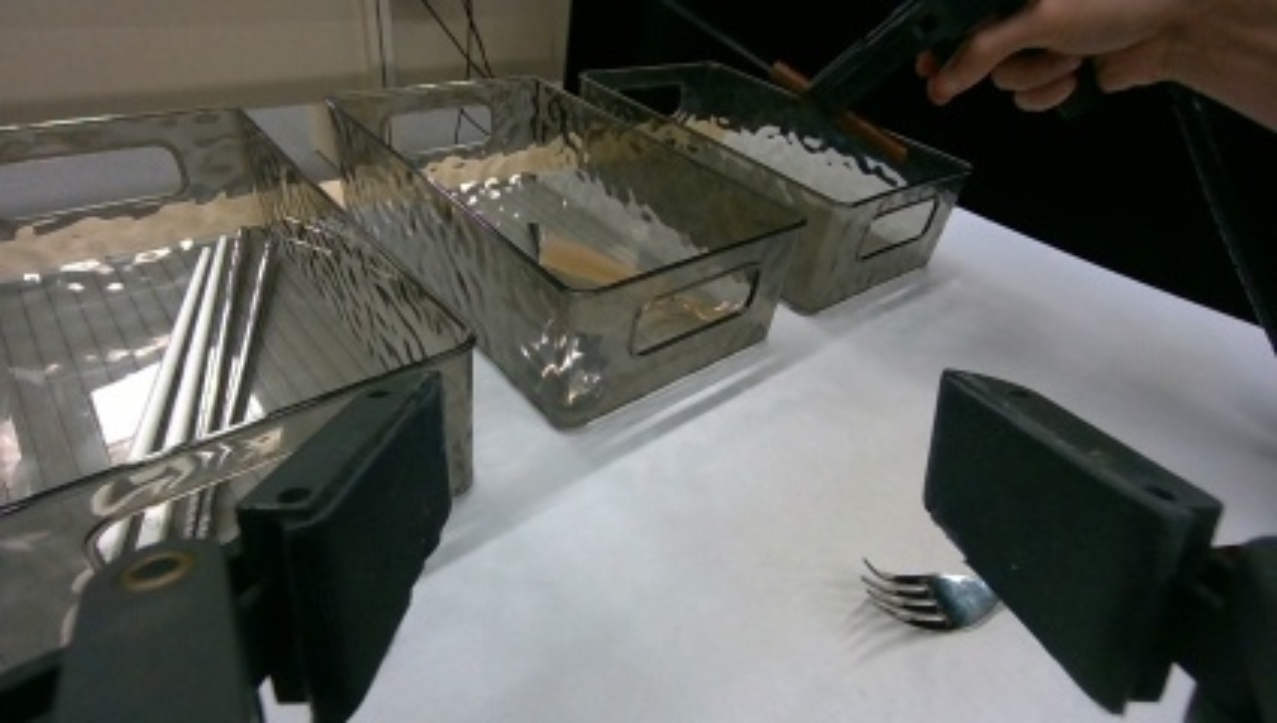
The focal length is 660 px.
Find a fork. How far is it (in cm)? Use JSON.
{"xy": [941, 604], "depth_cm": 25.2}
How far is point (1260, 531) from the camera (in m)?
0.311
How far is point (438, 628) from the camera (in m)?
0.223
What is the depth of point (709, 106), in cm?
60.1
